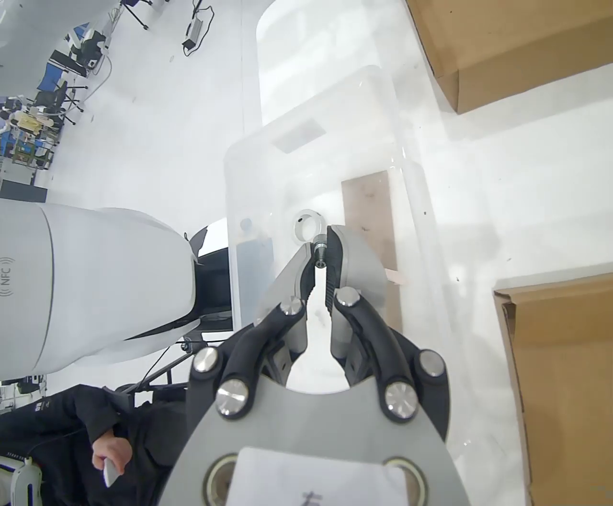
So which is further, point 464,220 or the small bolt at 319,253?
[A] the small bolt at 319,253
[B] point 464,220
[B] point 464,220
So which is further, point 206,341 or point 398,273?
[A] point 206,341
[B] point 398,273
[A] point 206,341
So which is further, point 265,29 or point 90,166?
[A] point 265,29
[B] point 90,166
[B] point 90,166
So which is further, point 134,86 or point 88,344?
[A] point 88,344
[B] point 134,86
[B] point 134,86
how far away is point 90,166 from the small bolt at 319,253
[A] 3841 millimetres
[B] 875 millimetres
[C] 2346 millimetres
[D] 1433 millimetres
[A] 3841 millimetres
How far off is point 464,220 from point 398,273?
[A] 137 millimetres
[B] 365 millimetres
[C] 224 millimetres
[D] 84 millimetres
[D] 84 millimetres
